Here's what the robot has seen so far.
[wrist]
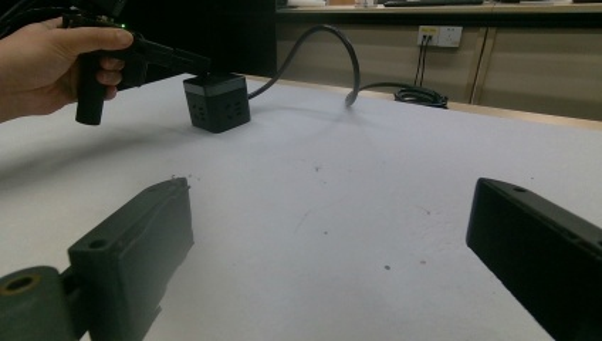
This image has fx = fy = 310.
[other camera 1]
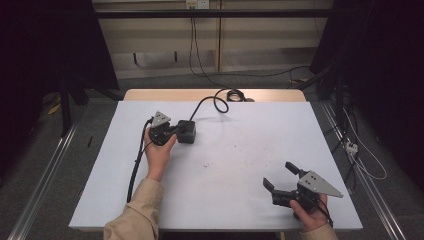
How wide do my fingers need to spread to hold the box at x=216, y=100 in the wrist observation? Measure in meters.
0.072

